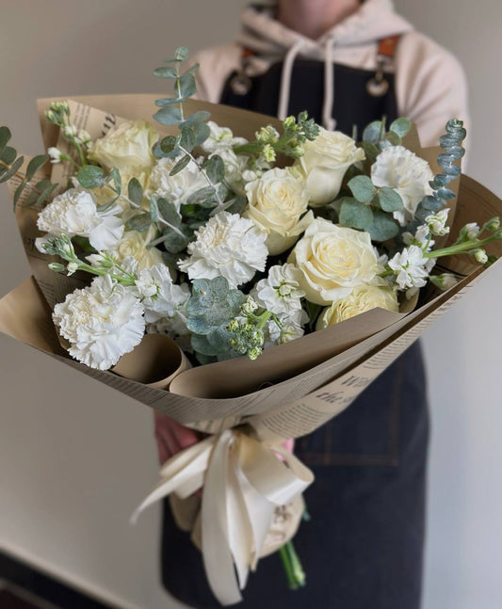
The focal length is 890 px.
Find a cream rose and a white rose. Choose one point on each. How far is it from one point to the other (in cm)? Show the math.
Cream rose: at (278, 208), depth: about 75.2 cm
White rose: at (332, 261), depth: about 73.7 cm
Gap across the image: about 6.4 cm
Depth gap = 75.2 - 73.7 = 1.5 cm
Distance = sqrt(gap across the image^2 + depth gap^2) = sqrt(6.4^2 + 1.5^2) = 6.6 cm
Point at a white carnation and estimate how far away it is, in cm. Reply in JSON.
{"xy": [101, 322], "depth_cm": 72.8}
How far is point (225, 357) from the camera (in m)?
0.774
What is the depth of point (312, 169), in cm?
78.5
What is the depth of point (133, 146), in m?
0.794
